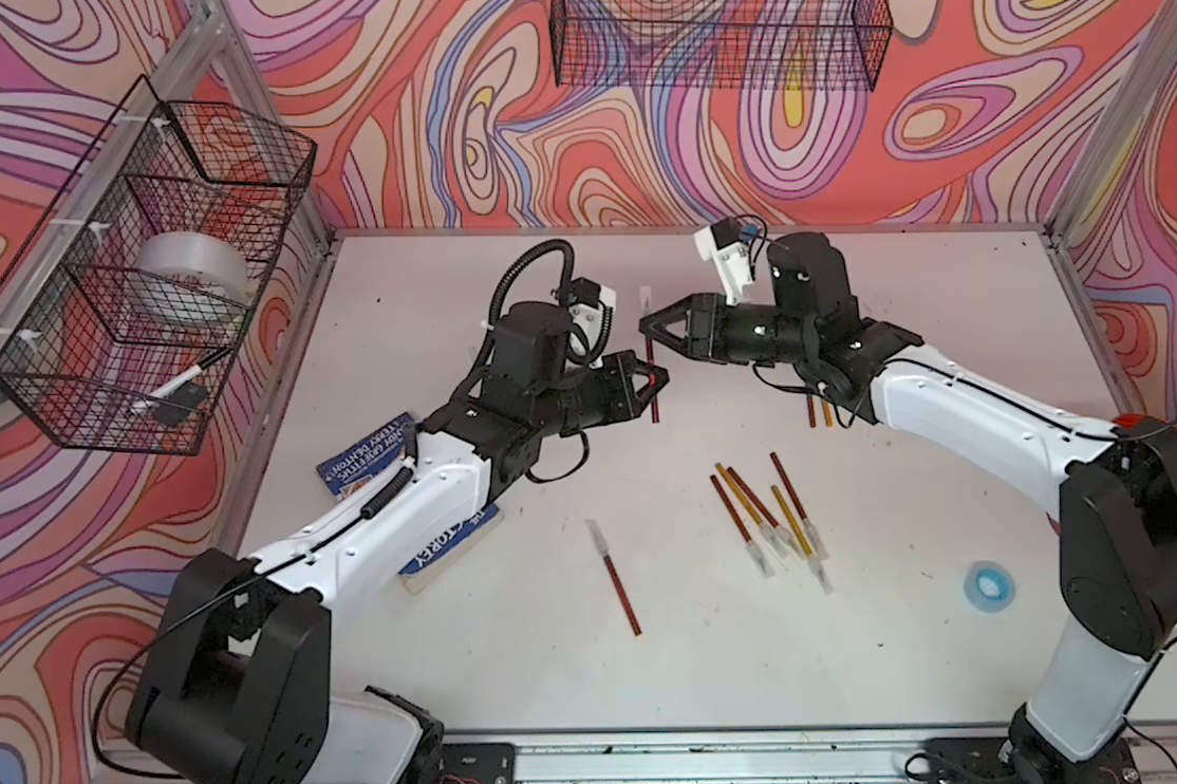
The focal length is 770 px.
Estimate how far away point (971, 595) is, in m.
0.864
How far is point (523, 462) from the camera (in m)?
0.639
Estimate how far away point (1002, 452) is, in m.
0.545
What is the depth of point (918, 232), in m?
1.261
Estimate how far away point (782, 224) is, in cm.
126.8
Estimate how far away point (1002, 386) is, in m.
0.577
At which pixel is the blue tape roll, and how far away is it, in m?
(985, 581), 0.870 m
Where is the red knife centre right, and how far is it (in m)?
(815, 537), 0.906 m
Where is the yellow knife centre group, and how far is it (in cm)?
(720, 467), 96.6 cm
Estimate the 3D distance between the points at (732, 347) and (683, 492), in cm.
27.2
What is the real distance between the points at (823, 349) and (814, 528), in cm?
32.6
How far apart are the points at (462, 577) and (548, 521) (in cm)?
11.4
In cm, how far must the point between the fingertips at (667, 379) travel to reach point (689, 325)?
8.4
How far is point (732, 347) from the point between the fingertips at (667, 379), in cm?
10.6
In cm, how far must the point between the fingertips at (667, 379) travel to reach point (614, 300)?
10.8
